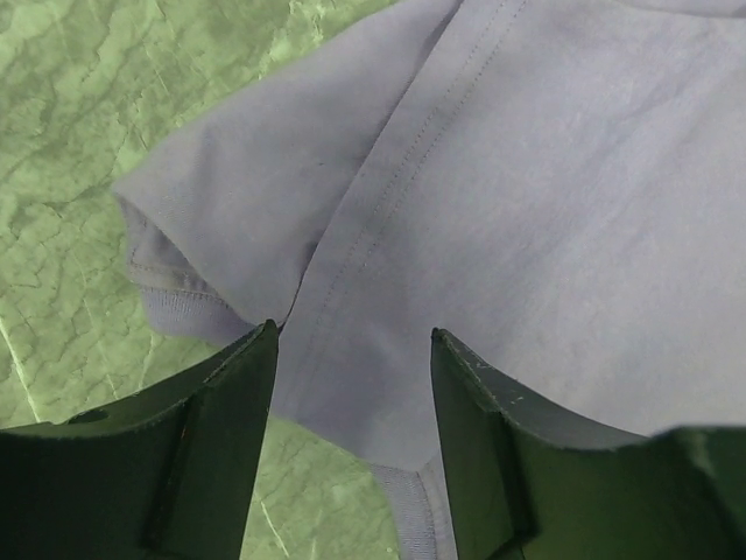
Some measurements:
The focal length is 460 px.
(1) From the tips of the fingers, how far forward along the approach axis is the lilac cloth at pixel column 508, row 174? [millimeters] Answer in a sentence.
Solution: The approach-axis offset between the TCP and the lilac cloth at pixel column 508, row 174 is 68 millimeters.
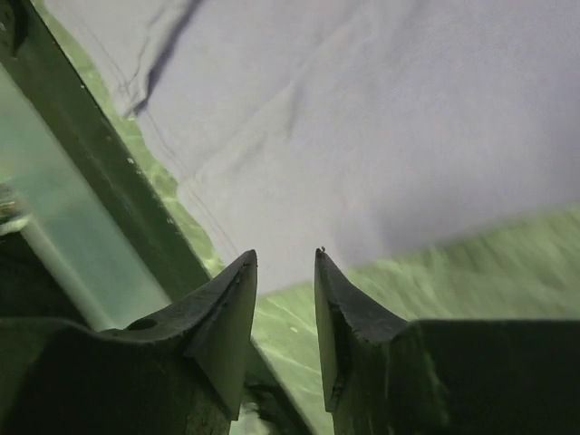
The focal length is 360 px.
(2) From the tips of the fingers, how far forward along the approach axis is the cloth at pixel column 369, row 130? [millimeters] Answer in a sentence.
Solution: The approach-axis offset between the TCP and the cloth at pixel column 369, row 130 is 54 millimeters.
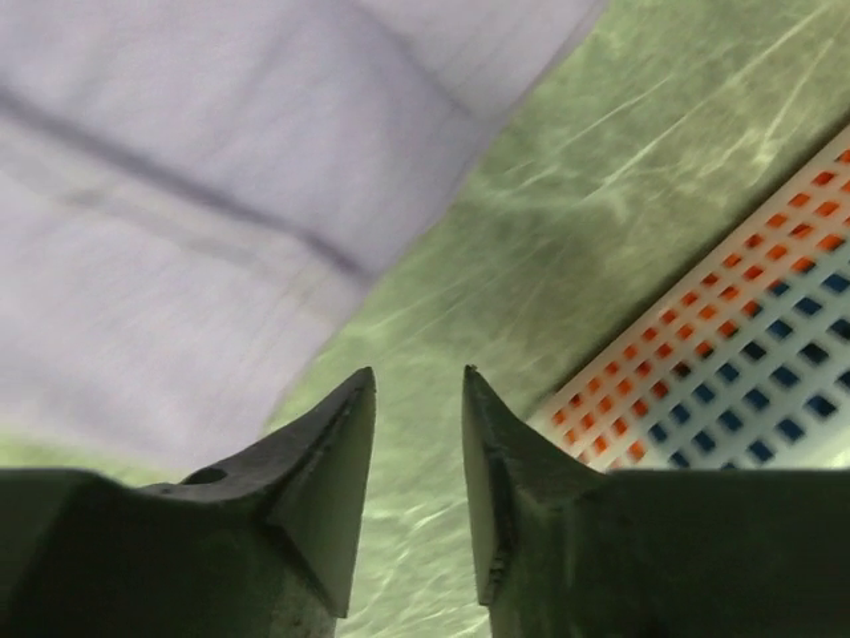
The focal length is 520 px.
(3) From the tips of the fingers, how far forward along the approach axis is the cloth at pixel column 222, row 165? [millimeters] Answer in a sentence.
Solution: The approach-axis offset between the TCP and the cloth at pixel column 222, row 165 is 42 millimeters.
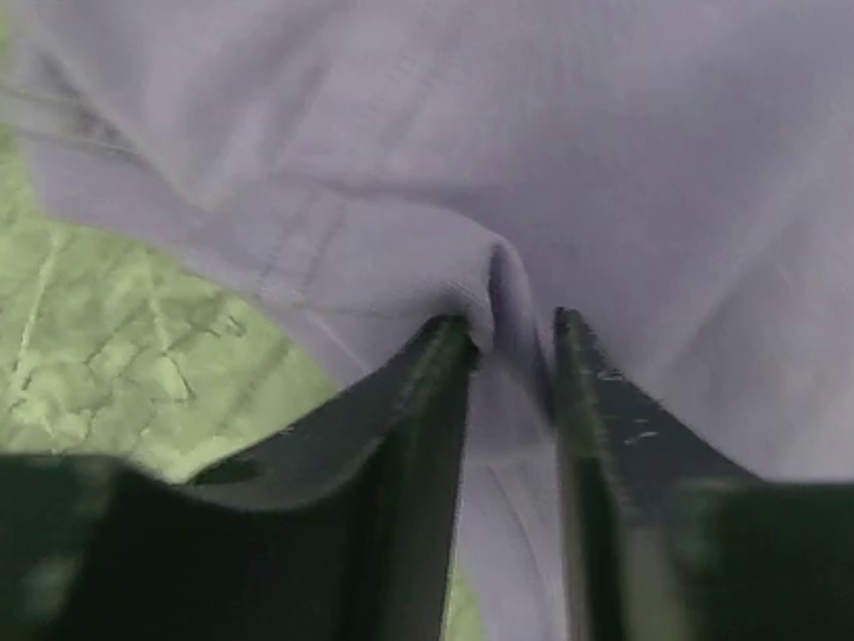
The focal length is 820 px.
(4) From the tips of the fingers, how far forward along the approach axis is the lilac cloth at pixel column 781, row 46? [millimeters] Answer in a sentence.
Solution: The approach-axis offset between the TCP and the lilac cloth at pixel column 781, row 46 is 51 millimeters.
